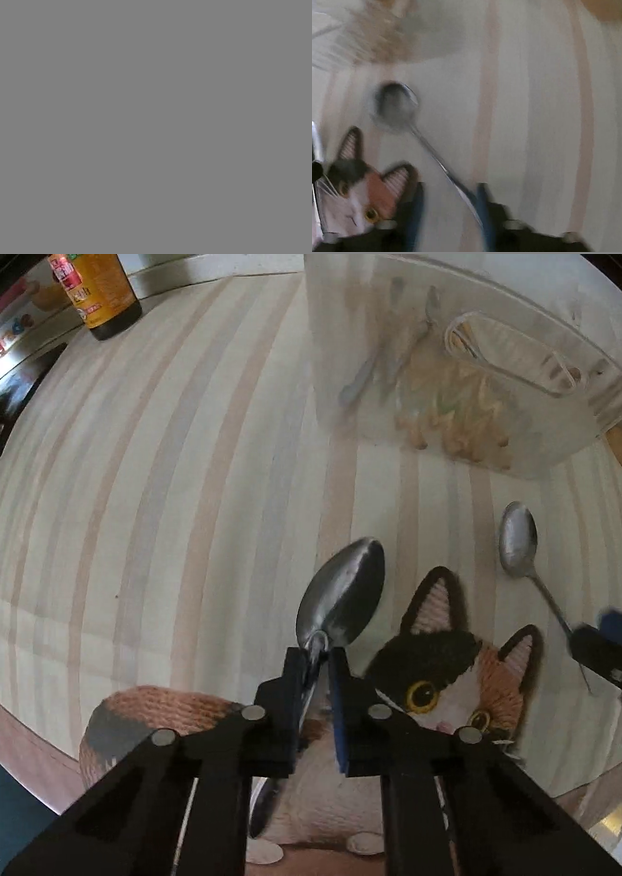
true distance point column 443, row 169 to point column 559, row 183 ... 0.08 m
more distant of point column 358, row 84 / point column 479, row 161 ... point column 358, row 84
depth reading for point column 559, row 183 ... 0.12 m
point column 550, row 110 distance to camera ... 0.13 m
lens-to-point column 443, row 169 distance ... 0.13 m
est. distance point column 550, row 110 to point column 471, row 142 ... 0.06 m
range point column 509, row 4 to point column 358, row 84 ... 0.16 m
